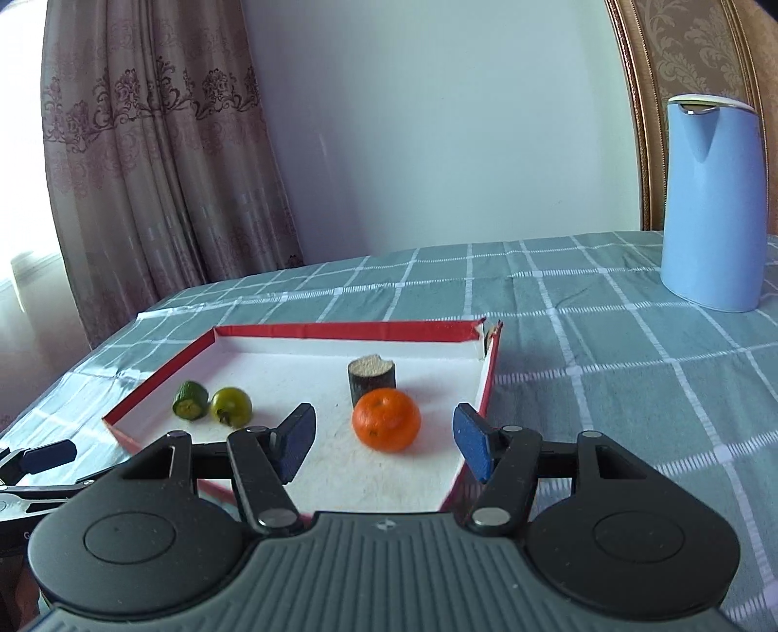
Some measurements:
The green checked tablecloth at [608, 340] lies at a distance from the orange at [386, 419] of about 21.1 cm.
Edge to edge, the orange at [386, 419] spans 4.5 cm.
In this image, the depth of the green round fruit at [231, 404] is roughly 26.7 cm.
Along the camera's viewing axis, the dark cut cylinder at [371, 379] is 25.6 cm out.
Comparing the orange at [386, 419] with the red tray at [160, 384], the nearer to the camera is the orange.
